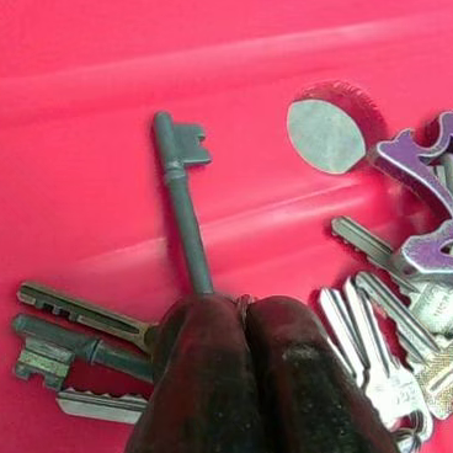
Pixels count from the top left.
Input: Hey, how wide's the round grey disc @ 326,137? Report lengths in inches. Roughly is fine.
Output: About 1 in.
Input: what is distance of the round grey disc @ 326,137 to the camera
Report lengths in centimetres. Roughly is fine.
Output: The depth is 14 cm.
